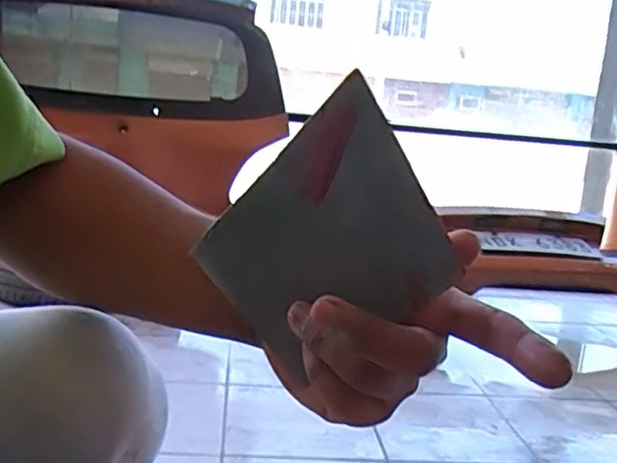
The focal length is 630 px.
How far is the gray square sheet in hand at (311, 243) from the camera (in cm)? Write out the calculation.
Edge pixels: (238, 313), (411, 166)
Real size ≈ 10.9 cm
Apparent size = √((411 - 238)² + (313 - 166)²) = 227 px
Distance = focal length · real size / apparent size = 630 · 10.9 / 227 = 30.3 cm
